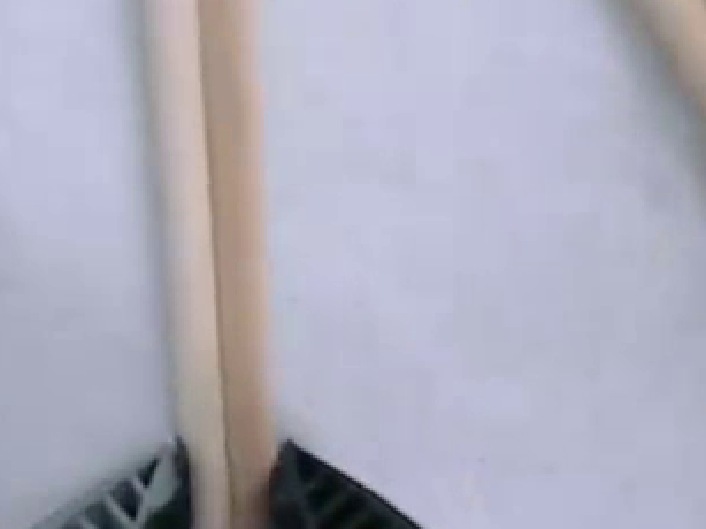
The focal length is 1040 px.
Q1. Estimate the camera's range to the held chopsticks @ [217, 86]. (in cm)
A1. I'd say 13 centimetres.

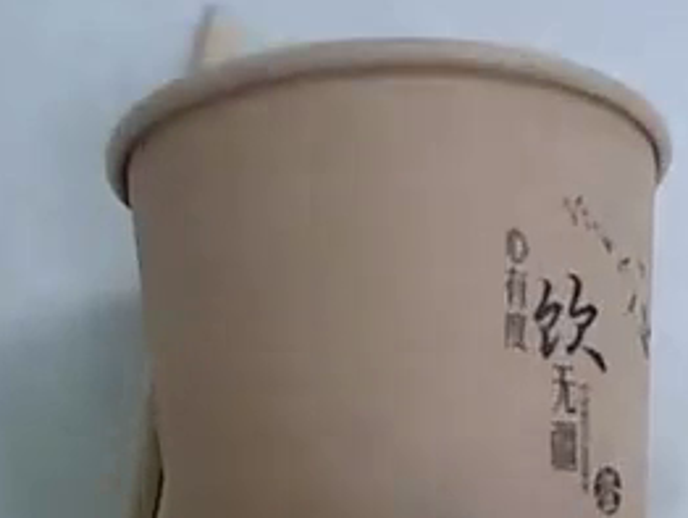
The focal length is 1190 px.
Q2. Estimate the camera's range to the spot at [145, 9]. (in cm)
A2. I'd say 23 centimetres.

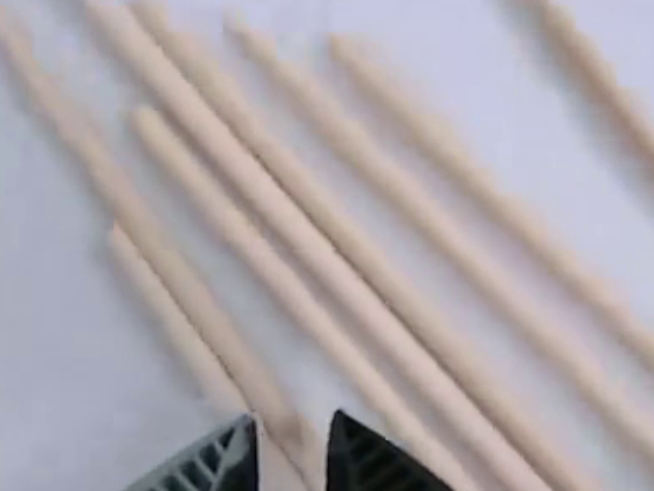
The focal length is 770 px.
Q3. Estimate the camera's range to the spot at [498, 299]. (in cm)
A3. I'd say 15 centimetres.

